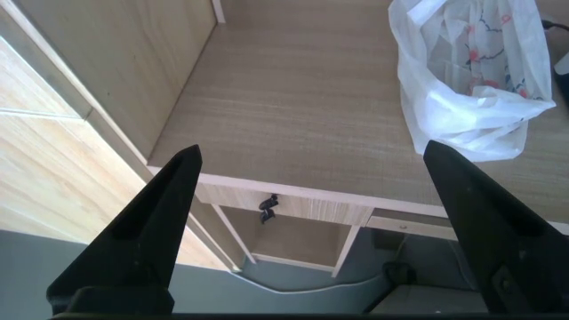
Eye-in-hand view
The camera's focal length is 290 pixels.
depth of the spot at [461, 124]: 0.301 meters
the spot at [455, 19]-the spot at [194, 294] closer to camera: The spot at [455, 19]
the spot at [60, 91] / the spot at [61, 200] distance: 0.328 meters
